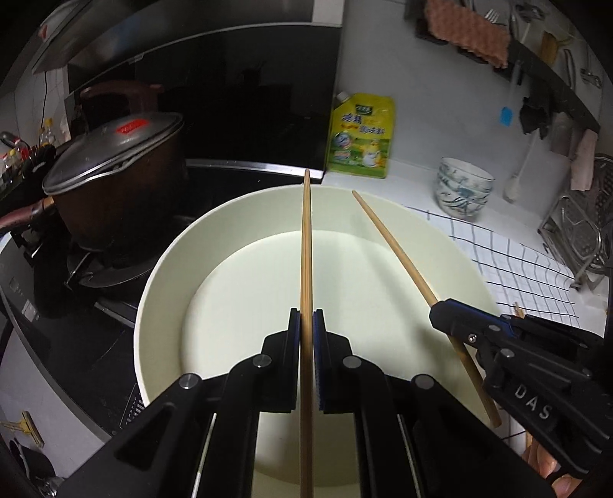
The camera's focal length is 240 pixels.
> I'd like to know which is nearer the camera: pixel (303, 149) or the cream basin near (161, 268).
the cream basin near (161, 268)
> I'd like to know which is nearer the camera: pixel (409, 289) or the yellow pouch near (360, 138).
pixel (409, 289)
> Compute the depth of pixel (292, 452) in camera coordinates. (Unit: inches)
4.8in
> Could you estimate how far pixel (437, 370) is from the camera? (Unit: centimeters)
17.3cm
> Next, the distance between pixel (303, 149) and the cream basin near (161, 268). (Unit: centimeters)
35.1cm
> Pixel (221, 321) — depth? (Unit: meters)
0.193m
